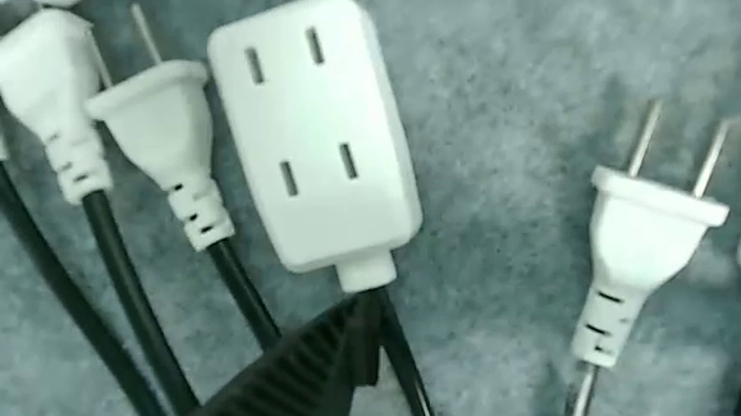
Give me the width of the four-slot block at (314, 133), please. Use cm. Approx. 3.1 cm
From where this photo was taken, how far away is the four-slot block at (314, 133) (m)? Approx. 0.106 m
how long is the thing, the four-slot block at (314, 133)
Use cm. Approx. 5.7 cm
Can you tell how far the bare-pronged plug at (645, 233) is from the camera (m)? Approx. 0.109 m
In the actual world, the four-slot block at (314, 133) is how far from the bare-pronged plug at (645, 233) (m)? Approx. 0.065 m
